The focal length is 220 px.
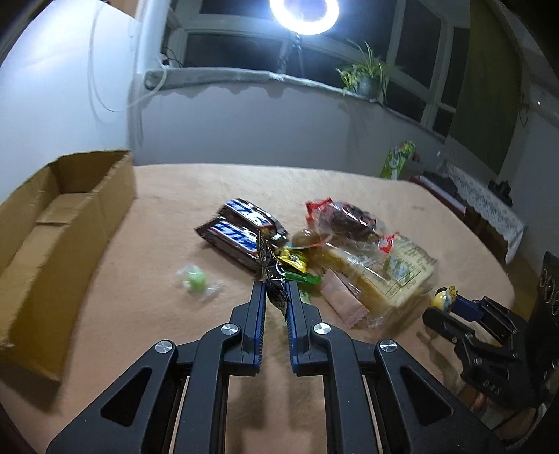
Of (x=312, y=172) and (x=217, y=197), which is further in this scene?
(x=312, y=172)

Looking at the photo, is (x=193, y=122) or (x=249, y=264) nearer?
(x=249, y=264)

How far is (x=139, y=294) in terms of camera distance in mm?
136

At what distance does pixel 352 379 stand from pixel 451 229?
1.469 feet

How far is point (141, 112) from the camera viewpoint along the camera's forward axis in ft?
1.727

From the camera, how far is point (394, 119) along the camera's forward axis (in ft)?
2.575

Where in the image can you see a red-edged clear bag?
(345, 217)

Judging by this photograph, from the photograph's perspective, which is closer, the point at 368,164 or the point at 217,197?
the point at 217,197

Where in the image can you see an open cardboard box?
[52,223]

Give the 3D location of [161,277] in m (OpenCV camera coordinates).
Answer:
(-0.092, 0.036, 0.153)

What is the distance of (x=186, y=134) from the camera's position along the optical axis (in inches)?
24.97

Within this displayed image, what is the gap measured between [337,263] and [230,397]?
130 millimetres

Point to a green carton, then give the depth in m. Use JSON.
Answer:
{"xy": [398, 161], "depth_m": 0.859}

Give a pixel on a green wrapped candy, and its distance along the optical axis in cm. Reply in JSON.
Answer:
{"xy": [196, 279], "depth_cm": 15.1}

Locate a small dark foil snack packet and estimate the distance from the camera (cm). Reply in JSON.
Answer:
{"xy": [274, 279], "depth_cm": 11.3}

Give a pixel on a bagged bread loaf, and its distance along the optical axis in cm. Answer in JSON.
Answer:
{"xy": [384, 275], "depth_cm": 15.9}

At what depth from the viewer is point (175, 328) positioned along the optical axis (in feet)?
0.407

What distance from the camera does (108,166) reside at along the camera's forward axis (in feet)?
0.665

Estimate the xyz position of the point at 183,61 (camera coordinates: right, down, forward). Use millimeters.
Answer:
(-588, -1100, 951)

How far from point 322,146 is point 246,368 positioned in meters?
0.865

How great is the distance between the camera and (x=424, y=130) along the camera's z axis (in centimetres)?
85.2

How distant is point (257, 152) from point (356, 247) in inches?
26.12

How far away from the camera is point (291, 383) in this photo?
10.9cm
